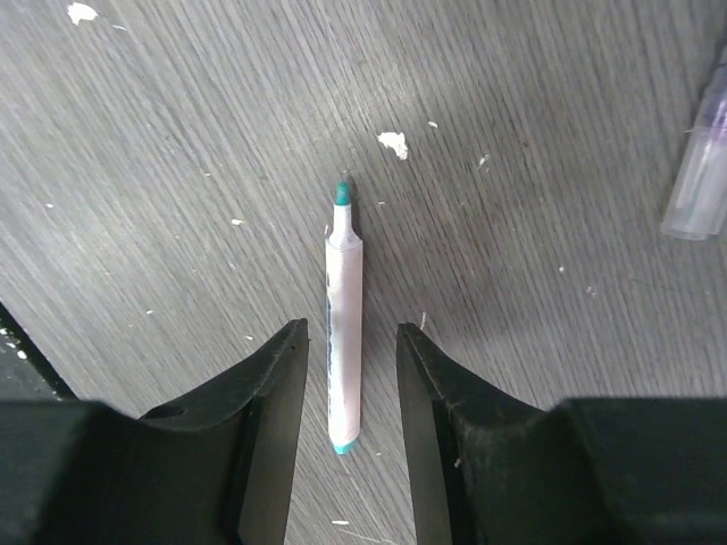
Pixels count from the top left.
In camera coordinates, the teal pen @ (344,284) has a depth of 156 millimeters.
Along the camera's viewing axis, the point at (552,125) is 128 millimeters out.
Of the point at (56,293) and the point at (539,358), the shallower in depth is the point at (539,358).
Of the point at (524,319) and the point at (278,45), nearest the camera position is the point at (278,45).
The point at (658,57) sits 116 millimeters from the camera.
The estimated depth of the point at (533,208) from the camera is 139 millimeters.
